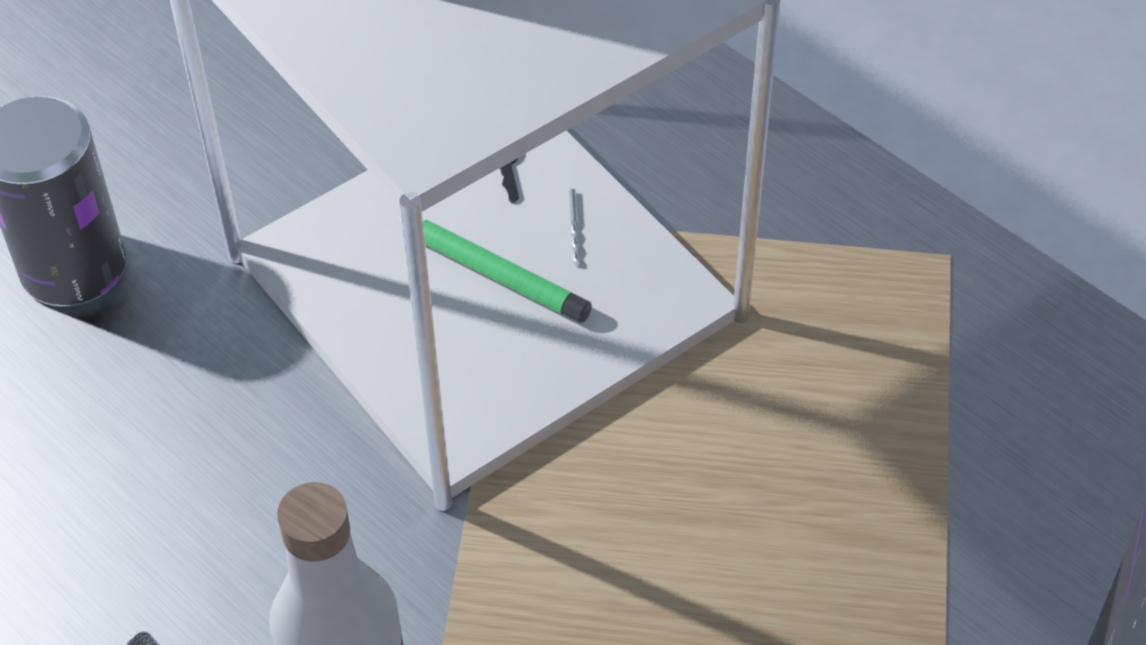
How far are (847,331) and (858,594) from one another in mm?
179

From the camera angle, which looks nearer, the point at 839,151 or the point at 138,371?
the point at 138,371

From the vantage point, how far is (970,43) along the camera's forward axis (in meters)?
2.586

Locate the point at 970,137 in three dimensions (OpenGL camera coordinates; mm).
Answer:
(483, 224, -2491)

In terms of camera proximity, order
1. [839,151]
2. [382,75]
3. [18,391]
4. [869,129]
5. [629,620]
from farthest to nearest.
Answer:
[869,129] → [839,151] → [18,391] → [629,620] → [382,75]

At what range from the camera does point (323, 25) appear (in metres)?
1.011

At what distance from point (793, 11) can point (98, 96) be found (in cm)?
143.1

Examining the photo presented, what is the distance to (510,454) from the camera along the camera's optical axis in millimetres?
1166

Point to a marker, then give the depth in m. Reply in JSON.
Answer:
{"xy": [506, 272], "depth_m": 1.220}

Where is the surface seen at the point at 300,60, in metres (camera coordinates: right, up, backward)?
(-0.133, 0.127, -0.997)

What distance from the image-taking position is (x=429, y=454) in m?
1.111

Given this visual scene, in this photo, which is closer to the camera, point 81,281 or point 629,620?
point 629,620

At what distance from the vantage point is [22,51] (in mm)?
1372

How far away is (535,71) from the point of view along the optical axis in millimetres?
992

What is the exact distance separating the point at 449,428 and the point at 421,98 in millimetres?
252

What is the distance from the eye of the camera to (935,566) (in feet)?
3.699

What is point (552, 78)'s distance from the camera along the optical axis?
989mm

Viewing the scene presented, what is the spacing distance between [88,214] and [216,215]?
0.365 feet
